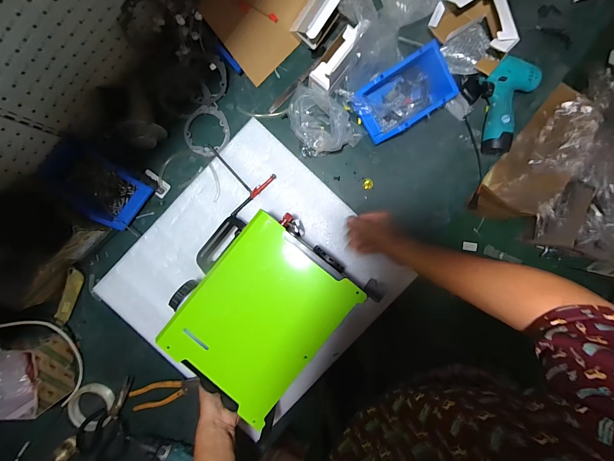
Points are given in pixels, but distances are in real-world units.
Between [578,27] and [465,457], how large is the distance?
35.04 inches

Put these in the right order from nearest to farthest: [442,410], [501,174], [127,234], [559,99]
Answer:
1. [442,410]
2. [127,234]
3. [559,99]
4. [501,174]

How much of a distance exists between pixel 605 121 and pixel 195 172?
52.31 inches

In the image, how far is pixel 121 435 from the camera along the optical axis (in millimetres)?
637

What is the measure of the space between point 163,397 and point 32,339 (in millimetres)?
281

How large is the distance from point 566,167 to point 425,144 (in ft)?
2.42

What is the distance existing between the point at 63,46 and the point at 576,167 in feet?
4.74

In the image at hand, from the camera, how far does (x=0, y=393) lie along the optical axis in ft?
1.71

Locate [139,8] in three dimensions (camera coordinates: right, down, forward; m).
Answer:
(-0.315, -0.418, 0.560)

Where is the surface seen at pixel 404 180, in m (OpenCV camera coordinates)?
(0.219, -0.112, 0.670)

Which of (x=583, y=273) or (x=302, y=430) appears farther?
(x=583, y=273)

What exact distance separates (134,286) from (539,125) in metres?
1.44

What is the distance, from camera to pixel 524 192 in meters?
1.12

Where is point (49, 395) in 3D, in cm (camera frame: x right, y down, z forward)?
(-49.9, 31.8, 57.7)

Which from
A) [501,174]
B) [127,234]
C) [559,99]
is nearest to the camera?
[127,234]

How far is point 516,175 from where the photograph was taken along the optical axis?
4.046 feet

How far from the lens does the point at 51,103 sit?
545mm

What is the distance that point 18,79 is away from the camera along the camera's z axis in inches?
18.82

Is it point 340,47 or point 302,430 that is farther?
point 302,430

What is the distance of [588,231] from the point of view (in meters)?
1.10

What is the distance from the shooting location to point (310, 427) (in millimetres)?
1188

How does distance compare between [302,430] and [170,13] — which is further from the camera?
[302,430]

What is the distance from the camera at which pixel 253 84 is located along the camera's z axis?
2.153 feet
